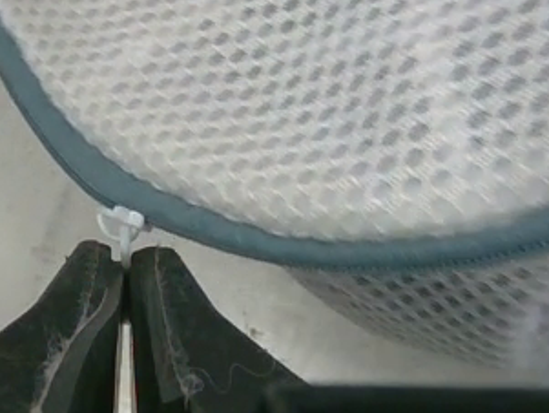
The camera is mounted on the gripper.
### How far is point (493,236) from me, looking through this camera?
11.6 cm

### If I'm looking through this camera, how far away is point (517,222)?
11.6 cm

### What's the camera's distance to point (174,39)?
14.4 cm

### From the camera's point of view, is point (212,222) more than 6.7 cm away? Write 1 for yes and 0 for no.
1

### What distance is point (165,329) from the camera at?
10.0 cm

### How far away from the viewer does point (522,52) sit?
12.4 cm

